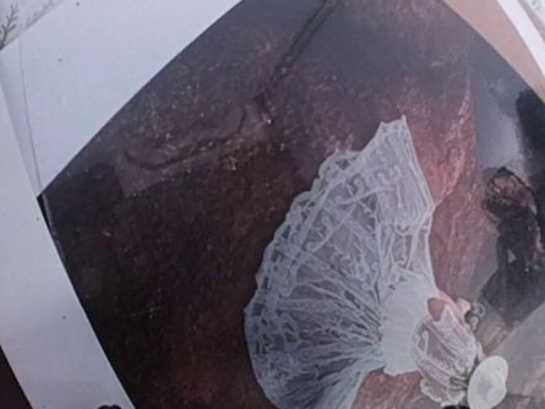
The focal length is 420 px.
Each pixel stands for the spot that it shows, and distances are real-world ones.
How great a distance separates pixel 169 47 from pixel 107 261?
7.6 cm

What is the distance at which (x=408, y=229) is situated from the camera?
14.5 cm

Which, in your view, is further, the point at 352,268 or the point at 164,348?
the point at 352,268

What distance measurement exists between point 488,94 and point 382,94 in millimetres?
66

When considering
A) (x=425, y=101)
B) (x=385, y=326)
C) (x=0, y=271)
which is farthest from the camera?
(x=425, y=101)

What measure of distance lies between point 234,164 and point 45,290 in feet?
0.228

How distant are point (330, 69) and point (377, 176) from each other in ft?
0.150

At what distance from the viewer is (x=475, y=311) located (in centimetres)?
14.6

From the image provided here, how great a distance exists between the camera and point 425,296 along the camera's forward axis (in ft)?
0.462

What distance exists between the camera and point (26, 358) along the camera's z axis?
100 millimetres

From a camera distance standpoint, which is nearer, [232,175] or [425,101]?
[232,175]

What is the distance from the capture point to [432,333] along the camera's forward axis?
138mm

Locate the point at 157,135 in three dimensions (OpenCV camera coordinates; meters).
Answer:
(-0.036, -0.022, 0.127)

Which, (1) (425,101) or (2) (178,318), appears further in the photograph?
(1) (425,101)

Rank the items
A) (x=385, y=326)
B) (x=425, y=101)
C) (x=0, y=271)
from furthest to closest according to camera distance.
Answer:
(x=425, y=101) → (x=385, y=326) → (x=0, y=271)

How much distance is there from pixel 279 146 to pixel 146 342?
7.4 cm

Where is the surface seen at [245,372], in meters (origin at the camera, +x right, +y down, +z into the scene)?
(-0.008, 0.049, 0.115)

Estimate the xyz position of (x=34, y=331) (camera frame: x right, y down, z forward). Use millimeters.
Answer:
(-68, 36, 103)

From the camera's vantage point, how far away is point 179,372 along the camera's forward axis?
0.110m

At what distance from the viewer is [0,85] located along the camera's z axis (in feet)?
0.385

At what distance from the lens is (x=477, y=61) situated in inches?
7.33

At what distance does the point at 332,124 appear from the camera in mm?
147

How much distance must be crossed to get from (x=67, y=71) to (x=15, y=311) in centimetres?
7.8
